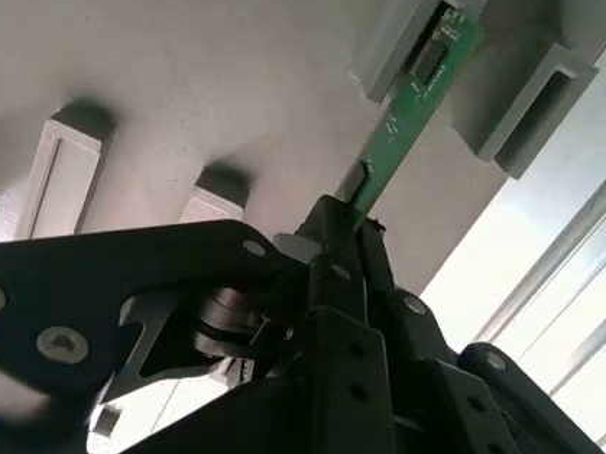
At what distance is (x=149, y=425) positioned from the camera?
0.254 m

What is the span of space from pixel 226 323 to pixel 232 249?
0.015 m

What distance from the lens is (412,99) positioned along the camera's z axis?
0.158 metres

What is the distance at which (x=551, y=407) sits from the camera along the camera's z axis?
4.40 inches

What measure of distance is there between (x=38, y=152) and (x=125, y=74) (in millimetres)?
36

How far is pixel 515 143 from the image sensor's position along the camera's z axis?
0.162 meters

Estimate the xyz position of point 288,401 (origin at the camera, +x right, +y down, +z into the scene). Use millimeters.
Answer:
(-2, 26, 84)

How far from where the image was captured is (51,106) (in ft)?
0.594

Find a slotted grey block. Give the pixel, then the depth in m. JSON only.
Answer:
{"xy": [408, 13], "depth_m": 0.150}

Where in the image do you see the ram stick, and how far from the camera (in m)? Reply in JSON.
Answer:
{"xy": [399, 142], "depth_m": 0.159}

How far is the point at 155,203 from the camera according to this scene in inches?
7.64

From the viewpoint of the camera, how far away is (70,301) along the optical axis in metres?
0.081

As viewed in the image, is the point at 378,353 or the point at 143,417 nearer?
the point at 378,353

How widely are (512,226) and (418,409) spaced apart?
12.3 cm

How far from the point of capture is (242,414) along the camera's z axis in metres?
0.078

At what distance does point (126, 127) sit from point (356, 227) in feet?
0.271

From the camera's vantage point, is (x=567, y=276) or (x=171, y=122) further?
(x=567, y=276)

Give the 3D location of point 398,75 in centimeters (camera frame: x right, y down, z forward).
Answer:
(2.6, -4.0, 15.6)
